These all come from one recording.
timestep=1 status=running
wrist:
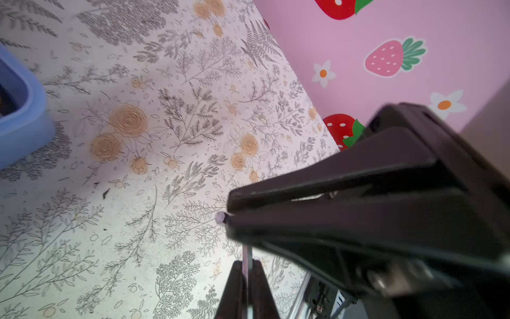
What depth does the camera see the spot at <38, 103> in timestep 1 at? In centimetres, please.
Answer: 13.2 centimetres from the camera.
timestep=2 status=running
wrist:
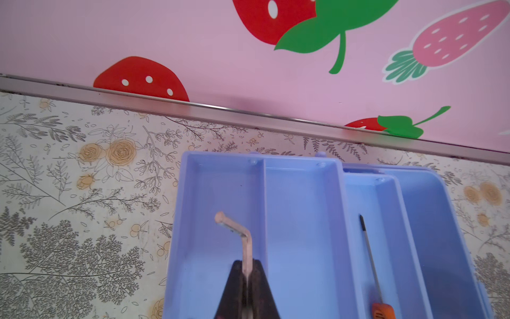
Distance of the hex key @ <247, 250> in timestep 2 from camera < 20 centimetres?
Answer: yes
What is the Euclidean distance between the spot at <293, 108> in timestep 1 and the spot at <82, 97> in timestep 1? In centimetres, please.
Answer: 36.8 centimetres or so.
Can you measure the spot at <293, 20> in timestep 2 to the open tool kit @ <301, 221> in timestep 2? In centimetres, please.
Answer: About 18.9 centimetres, straight-line.
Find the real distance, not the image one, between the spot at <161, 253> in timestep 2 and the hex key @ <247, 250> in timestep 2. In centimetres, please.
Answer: Around 18.6 centimetres.
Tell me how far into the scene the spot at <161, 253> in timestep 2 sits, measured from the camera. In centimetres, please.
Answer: I'd estimate 22.7 centimetres.
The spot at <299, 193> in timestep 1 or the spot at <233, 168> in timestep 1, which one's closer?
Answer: Pretty sure it's the spot at <299, 193> in timestep 1.
